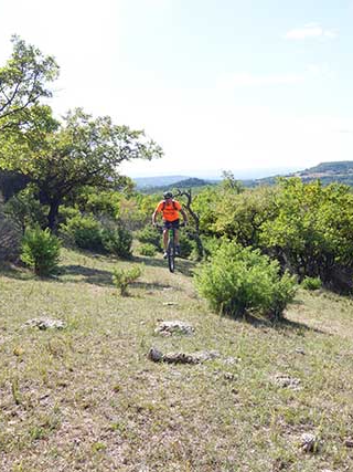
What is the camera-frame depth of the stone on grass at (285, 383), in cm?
451.2
